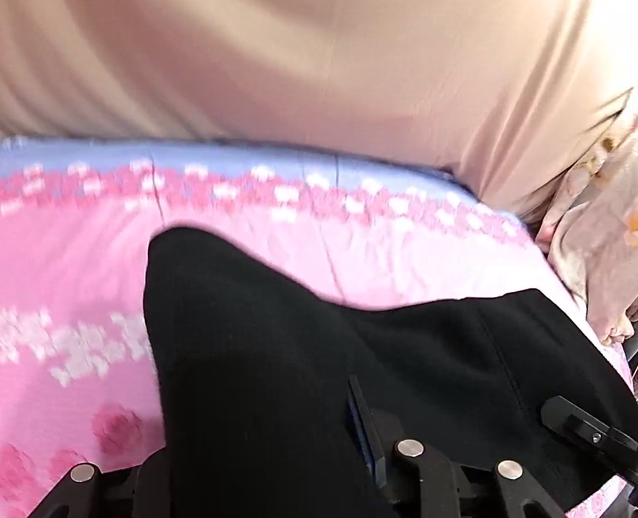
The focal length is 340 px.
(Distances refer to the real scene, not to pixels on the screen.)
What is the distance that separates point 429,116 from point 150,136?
1.558 ft

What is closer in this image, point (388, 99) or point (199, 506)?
point (199, 506)

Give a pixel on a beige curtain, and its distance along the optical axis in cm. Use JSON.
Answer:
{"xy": [296, 40], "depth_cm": 39.3}

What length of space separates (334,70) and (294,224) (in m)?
0.24

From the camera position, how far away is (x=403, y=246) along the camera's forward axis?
470mm

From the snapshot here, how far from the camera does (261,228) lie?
412 mm

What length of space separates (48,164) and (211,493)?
0.59 metres

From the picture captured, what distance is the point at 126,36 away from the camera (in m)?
0.35

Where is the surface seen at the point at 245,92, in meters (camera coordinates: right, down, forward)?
(-0.105, -0.258, 0.460)

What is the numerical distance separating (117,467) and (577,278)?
0.86 metres

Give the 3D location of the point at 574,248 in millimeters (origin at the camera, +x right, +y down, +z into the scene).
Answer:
(569, -43, 586)

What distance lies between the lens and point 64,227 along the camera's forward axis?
0.31 m

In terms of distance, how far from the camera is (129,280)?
0.28 m

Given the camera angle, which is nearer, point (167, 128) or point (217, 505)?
point (217, 505)

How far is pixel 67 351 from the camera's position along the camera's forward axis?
207 mm

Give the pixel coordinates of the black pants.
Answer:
[274, 379]

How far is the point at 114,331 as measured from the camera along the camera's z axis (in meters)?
0.24

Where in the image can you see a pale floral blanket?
(625,248)

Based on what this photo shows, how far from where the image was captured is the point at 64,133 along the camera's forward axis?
454 millimetres
